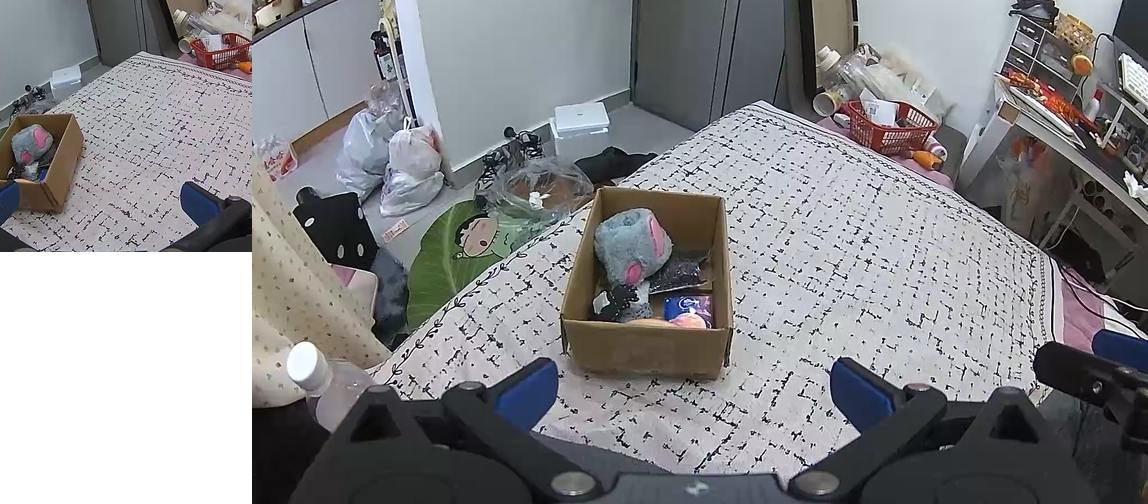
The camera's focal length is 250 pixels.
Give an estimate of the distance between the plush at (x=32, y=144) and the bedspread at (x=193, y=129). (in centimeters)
35.5 cm
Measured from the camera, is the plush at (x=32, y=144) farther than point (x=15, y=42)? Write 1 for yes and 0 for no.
0
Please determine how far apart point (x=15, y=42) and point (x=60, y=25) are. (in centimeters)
34.4 cm
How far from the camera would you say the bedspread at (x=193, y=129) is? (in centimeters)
55.9 cm
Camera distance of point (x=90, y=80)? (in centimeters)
175.2 cm
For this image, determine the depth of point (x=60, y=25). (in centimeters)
156.0 cm
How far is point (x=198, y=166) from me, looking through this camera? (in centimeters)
46.4 cm
